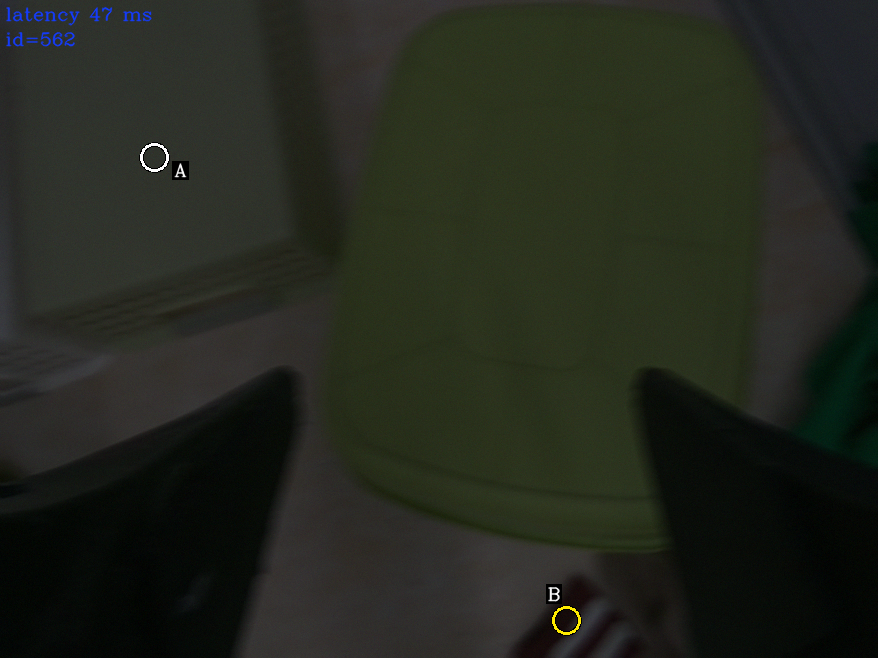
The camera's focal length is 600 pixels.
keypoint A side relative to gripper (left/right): left
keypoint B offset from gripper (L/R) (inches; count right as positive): 2.1
